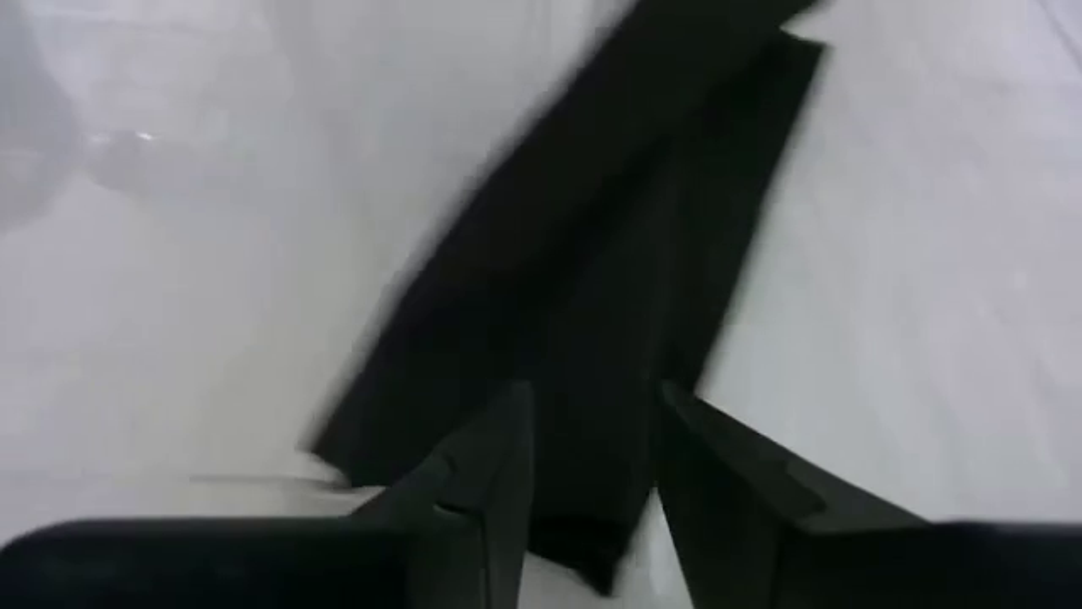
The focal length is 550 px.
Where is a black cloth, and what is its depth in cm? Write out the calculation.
Location: (568, 290)
Edges: (470, 200), (725, 304)
Apparent size = √((725 - 470)² + (304 - 200)²) = 275 px
Real size ≈ 9.0 cm
Distance = focal length × real size / apparent size = 550 × 9.0 / 275 = 18.0 cm
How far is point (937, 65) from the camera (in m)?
0.227
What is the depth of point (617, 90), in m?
0.212
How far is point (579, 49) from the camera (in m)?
0.222
